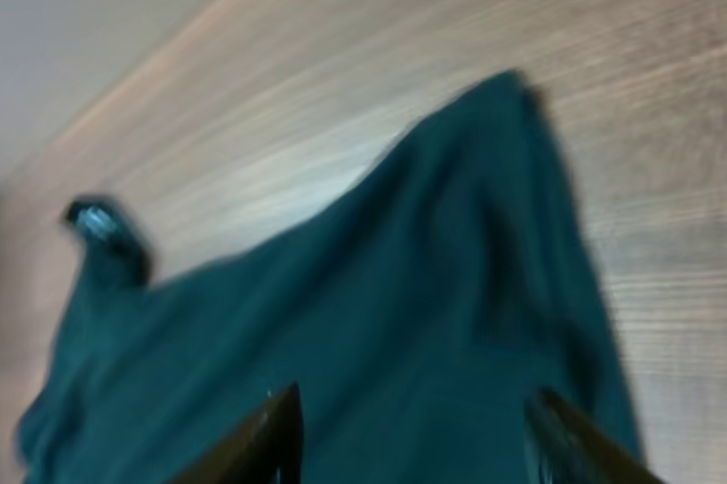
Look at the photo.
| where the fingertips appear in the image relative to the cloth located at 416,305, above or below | Below. |
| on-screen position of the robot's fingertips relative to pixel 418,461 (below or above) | Above. |
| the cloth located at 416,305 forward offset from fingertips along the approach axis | 4.4 inches. |
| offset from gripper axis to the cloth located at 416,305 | Left: 0.1 inches and down: 2.0 inches. |
